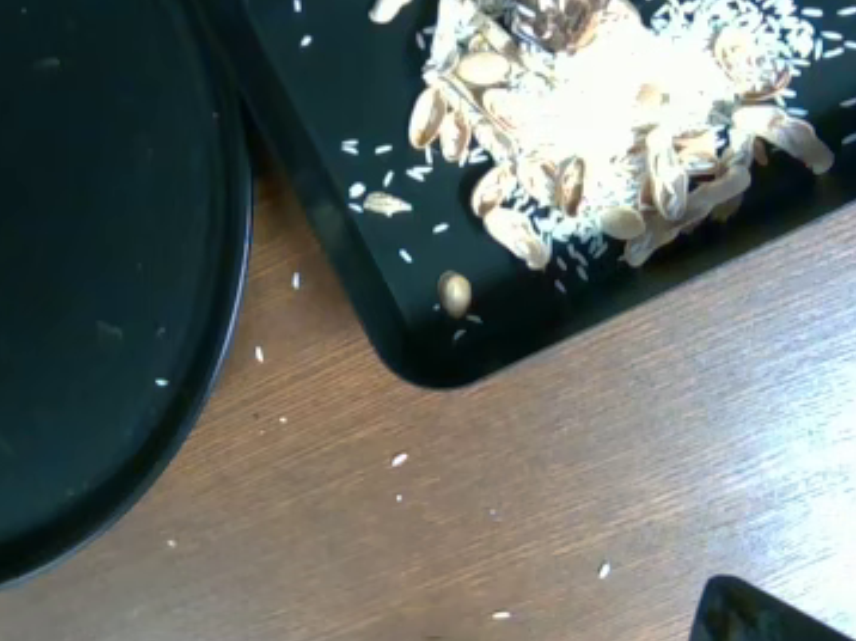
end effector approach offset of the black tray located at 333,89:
23.9 cm
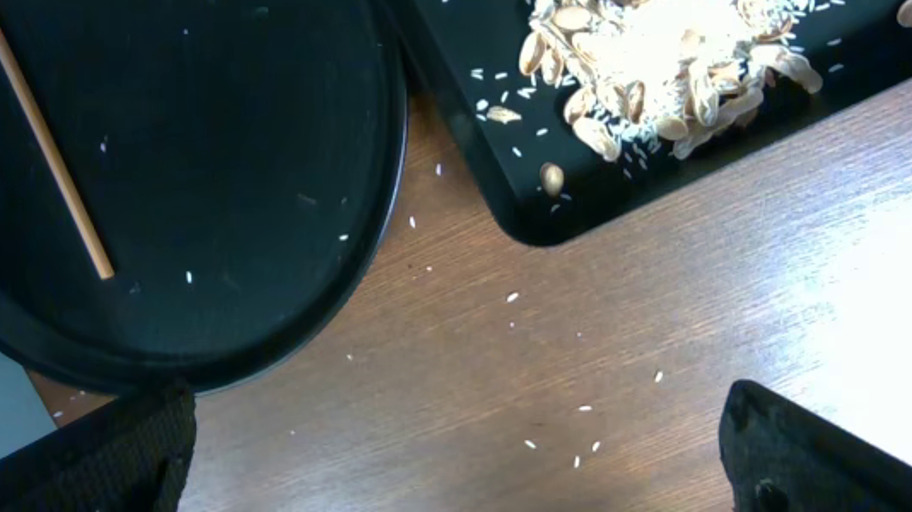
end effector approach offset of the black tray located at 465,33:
23.9 cm
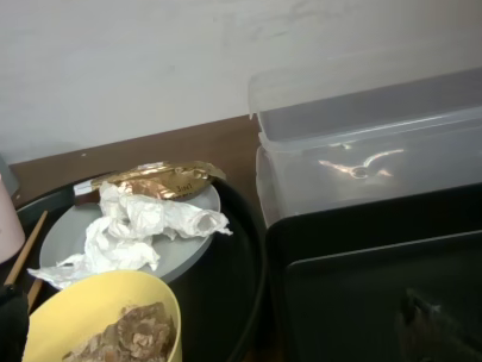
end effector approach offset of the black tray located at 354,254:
18.9 cm
